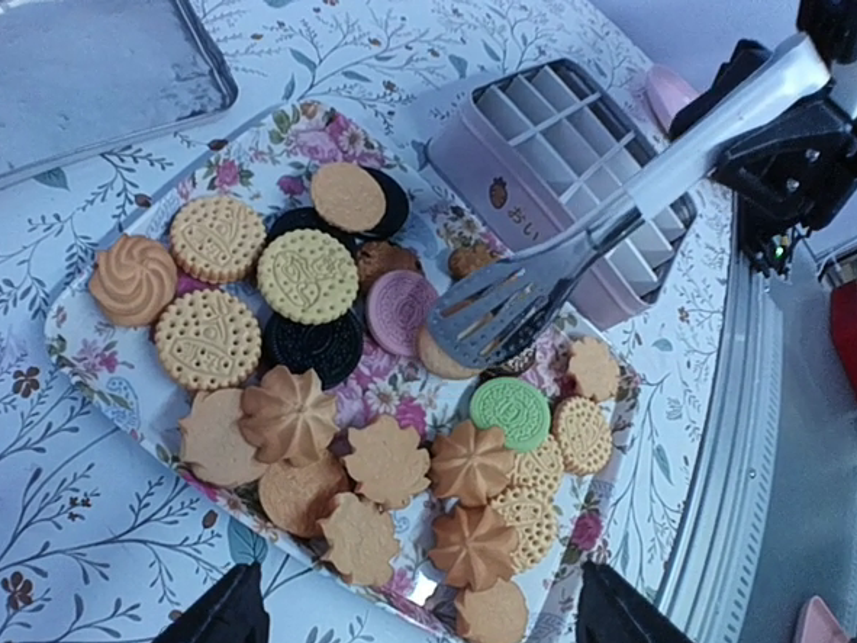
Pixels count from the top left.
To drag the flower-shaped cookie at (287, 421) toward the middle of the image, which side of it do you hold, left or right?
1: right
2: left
1: right
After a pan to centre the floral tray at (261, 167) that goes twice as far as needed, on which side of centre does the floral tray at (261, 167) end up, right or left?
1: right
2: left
1: right
